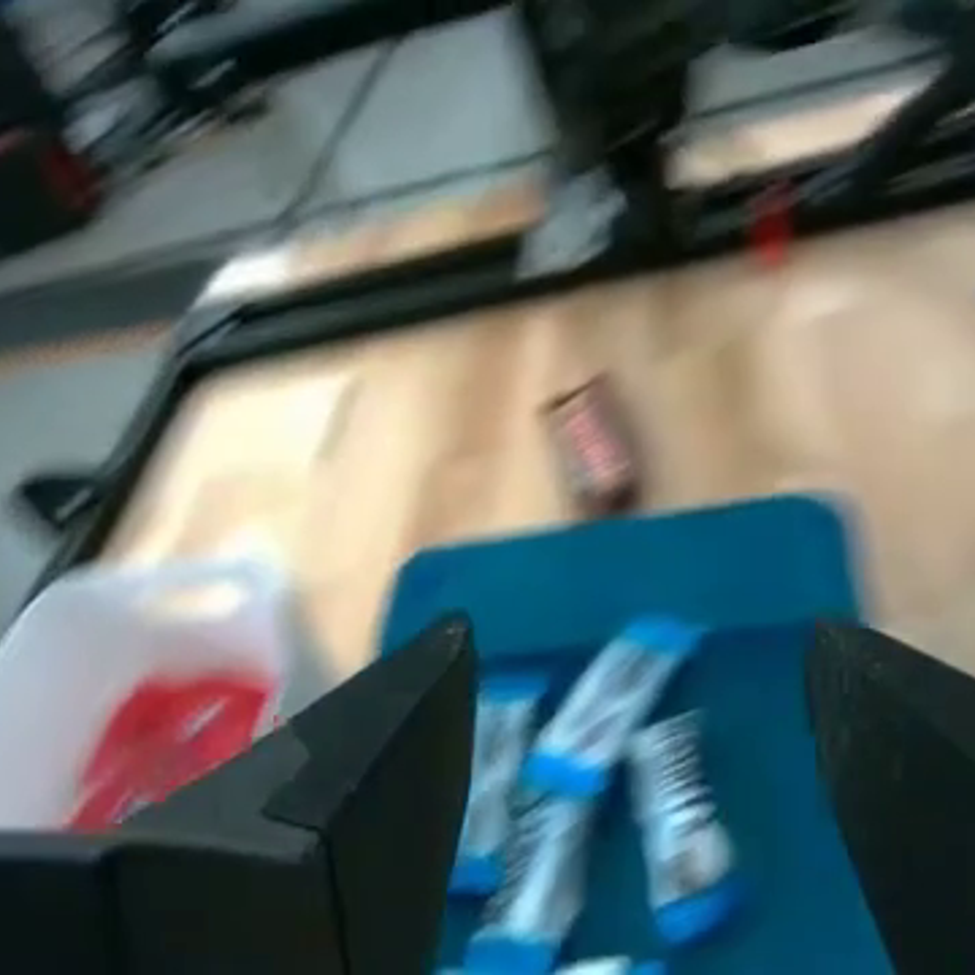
Looking down the gripper's axis, the fingertips are behind the dark brown candy bar located at (589, 423) by 36.1 cm.
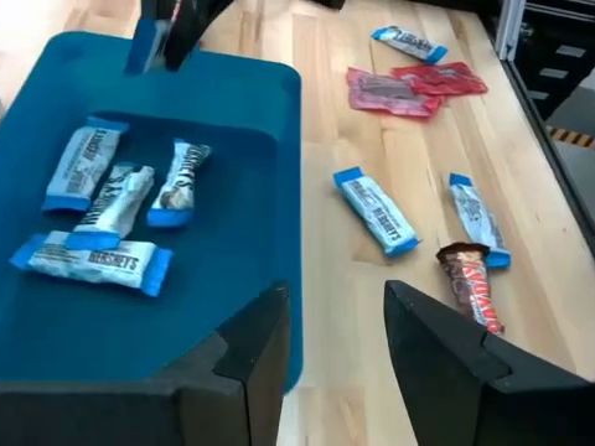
Looking down the gripper's axis, the fingertips are behind the blue tray located at (3, 322) by 10.9 cm.
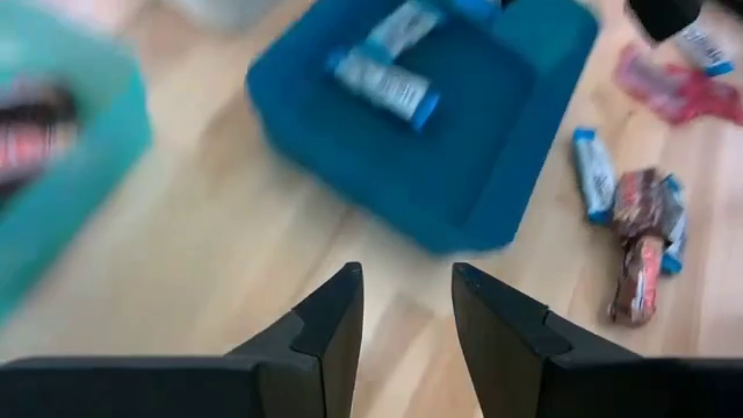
Looking down the gripper's axis, the fingertips are behind the blue tray located at (445, 179) by 19.7 cm.
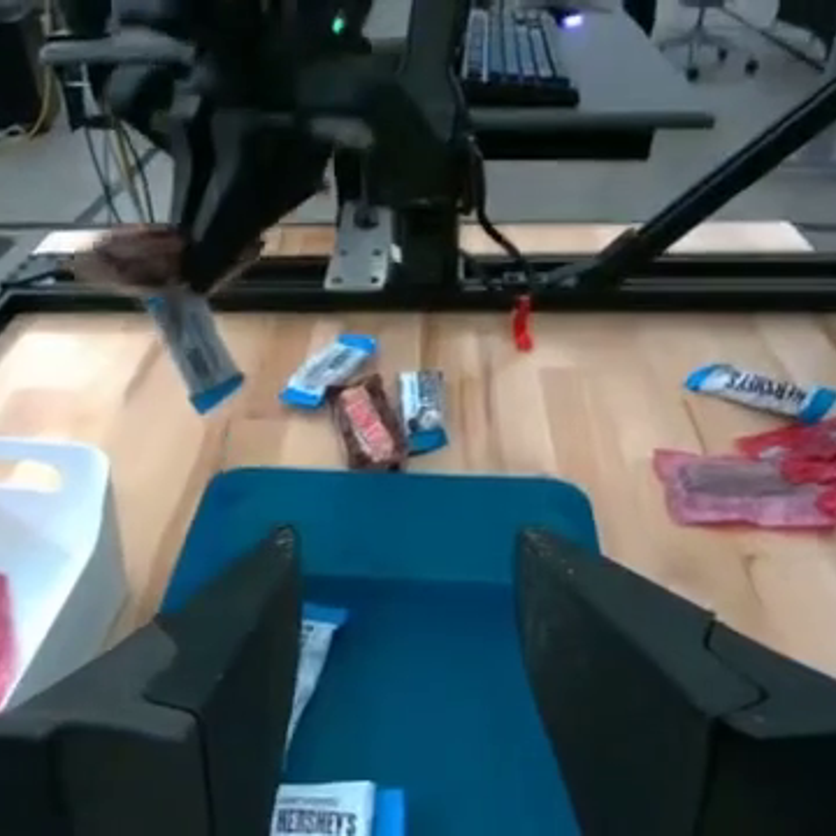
Looking down the gripper's axis, the fingertips are behind the blue tray located at (419, 723) by 17.3 cm.
